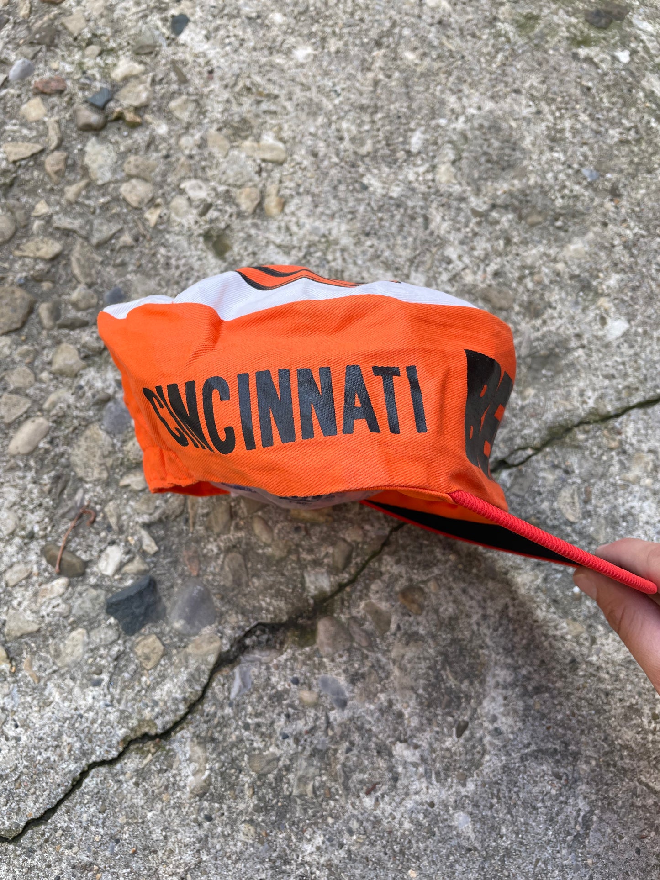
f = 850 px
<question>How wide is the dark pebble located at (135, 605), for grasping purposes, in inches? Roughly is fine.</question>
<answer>About 1 inch</answer>
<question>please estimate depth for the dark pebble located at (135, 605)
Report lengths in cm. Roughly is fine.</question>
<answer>About 47 centimeters</answer>
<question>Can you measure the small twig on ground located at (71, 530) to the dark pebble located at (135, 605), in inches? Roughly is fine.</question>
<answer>About 2 inches</answer>
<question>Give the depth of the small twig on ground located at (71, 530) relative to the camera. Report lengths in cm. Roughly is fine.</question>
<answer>About 48 centimeters</answer>
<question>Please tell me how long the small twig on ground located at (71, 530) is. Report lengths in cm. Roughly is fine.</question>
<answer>About 4 centimeters</answer>
